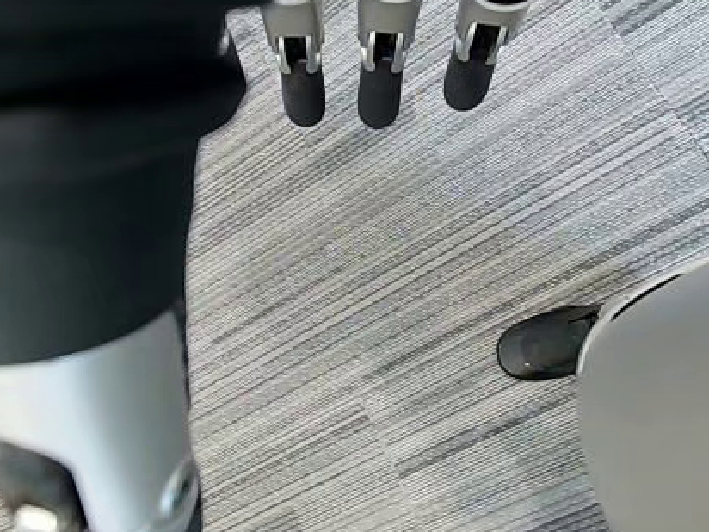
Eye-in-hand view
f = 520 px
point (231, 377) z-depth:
66 cm
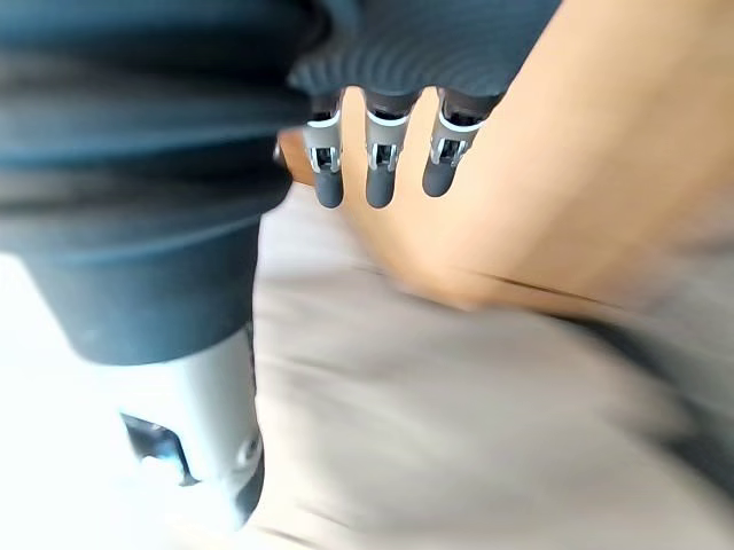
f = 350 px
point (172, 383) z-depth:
7 cm
